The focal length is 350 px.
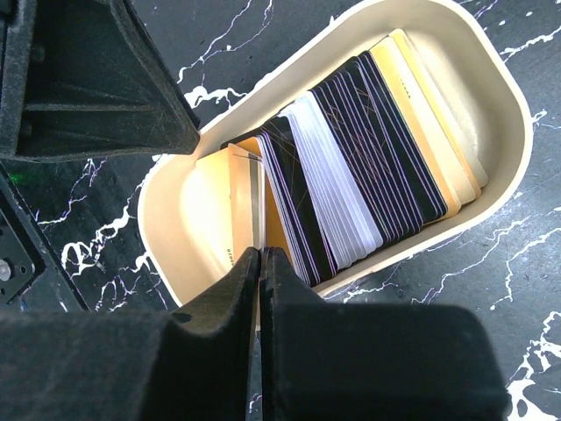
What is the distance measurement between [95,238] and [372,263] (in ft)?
0.718

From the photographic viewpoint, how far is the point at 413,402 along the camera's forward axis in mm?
29

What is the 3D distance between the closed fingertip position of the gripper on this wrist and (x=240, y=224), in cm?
2.0

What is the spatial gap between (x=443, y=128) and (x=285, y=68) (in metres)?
0.077

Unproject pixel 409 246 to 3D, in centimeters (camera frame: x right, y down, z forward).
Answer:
(5.6, 1.4, 14.9)

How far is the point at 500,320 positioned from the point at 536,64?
0.175 m

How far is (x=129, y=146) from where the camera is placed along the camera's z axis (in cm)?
15.1

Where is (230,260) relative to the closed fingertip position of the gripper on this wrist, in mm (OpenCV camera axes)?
(-24, 13, 73)

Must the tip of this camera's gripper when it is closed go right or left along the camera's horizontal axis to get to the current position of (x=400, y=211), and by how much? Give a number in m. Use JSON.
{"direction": "right", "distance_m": 0.065}

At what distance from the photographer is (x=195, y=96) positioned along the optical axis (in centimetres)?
22.0

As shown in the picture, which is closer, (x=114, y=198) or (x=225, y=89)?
(x=225, y=89)

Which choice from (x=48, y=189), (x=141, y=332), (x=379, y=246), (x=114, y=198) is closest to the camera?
(x=141, y=332)

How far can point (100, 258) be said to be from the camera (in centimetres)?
27.0

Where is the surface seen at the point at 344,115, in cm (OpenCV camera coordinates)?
(3.1, -4.7, 16.6)

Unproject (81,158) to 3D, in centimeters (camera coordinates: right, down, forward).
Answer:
(-8.1, -2.2, 13.8)

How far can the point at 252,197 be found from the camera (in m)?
0.150

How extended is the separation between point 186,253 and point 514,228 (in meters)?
0.182

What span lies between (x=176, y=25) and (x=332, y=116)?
127 mm

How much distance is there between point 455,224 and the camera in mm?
143

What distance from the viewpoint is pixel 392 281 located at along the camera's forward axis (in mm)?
194

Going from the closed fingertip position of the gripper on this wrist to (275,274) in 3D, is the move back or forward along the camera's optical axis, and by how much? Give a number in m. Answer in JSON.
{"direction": "back", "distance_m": 0.043}

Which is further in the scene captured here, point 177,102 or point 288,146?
point 288,146

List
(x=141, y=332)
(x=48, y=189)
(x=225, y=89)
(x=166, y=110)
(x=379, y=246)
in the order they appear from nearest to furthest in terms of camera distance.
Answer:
1. (x=141, y=332)
2. (x=166, y=110)
3. (x=379, y=246)
4. (x=225, y=89)
5. (x=48, y=189)

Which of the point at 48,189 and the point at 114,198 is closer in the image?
the point at 114,198

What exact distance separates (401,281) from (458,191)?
6.1cm

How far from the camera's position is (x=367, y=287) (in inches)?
7.84

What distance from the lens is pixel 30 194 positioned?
0.947ft
